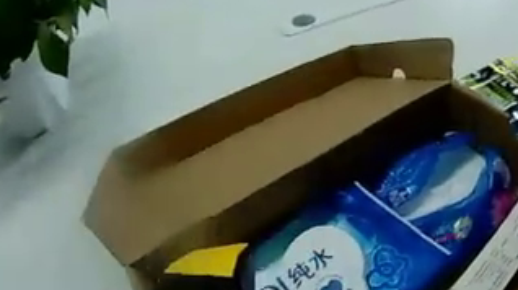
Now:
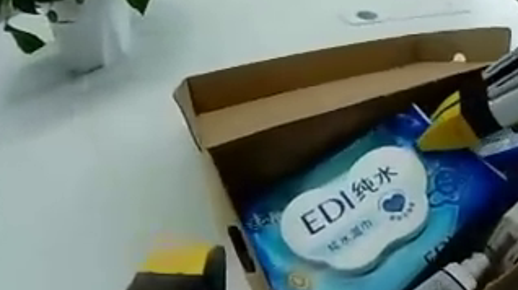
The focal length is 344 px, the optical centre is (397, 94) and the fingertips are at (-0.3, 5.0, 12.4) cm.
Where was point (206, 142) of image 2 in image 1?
[124, 259]
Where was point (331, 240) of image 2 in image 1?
out of view
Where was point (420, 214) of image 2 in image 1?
out of view
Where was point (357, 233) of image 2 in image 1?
out of view
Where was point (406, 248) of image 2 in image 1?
out of view
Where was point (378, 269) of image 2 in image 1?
out of view
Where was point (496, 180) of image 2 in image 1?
[438, 254]
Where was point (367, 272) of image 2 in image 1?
out of view
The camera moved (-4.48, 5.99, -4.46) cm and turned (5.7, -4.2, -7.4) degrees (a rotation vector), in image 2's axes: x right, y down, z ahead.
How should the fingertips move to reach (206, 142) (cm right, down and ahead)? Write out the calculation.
In image 1: (124, 259)
Lens distortion: too large to triangulate
Depth by eye ≈ 19.5 cm
Right of the camera ≈ -12.3 cm
Down from the camera ≈ 3.1 cm
Offset = (right, down, depth) - fingertips = (-12.3, 3.1, 19.5) - (-0.3, 5.0, 12.4) = (-12.0, -1.9, 7.1) cm
Would the fingertips close on that exact spot? no
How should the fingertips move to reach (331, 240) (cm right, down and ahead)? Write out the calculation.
In image 1: out of view, so can't triangulate
Depth by eye ≈ 20.3 cm
Right of the camera ≈ -4.2 cm
Down from the camera ≈ 9.3 cm
Offset = (right, down, depth) - fingertips = (-4.2, 9.3, 20.3) - (-0.3, 5.0, 12.4) = (-3.9, 4.3, 7.9) cm
Would the fingertips close on that exact spot? no
